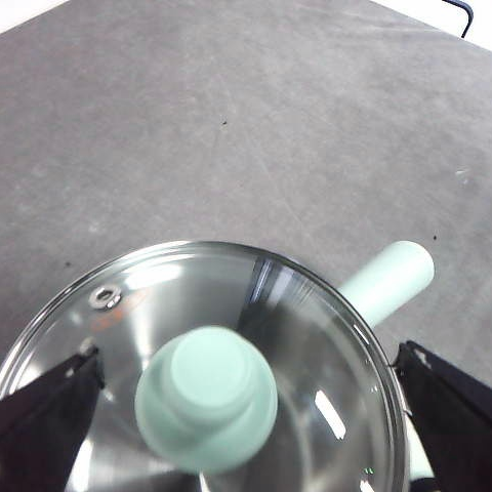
Operator: Measured only along the gripper's pointing direction, how far away from the fingertips is the lid at (185, 288)? Roughly is fine. Say it as you would aloud.
Robot: Nine centimetres
Operator: Does the end effector need a leftward or rightward shift to align with the lid at (185, 288)?
Robot: Left
